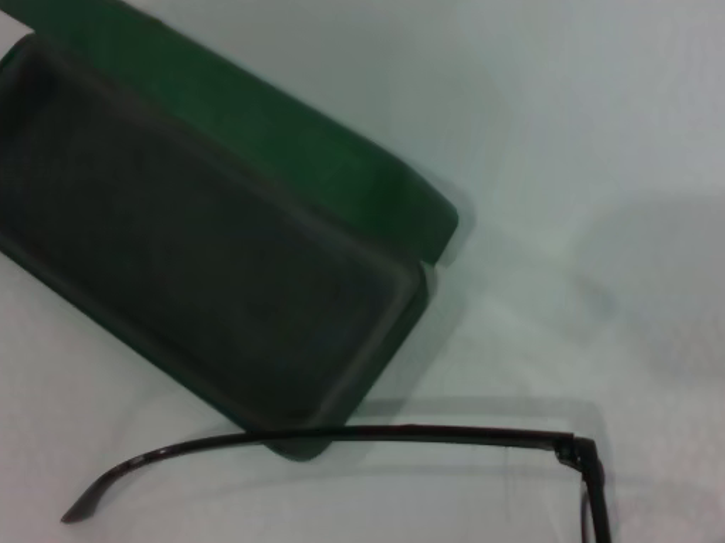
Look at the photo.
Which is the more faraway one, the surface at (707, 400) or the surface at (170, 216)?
The surface at (170, 216)
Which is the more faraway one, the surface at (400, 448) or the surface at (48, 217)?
The surface at (48, 217)
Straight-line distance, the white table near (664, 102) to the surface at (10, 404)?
0.227 m
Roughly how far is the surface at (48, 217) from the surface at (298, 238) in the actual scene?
0.086 m
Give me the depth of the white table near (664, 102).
0.272 m
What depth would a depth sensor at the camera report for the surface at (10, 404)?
0.273 m
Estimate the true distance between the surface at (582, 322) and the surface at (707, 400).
0.040 m
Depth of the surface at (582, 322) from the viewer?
0.252 m
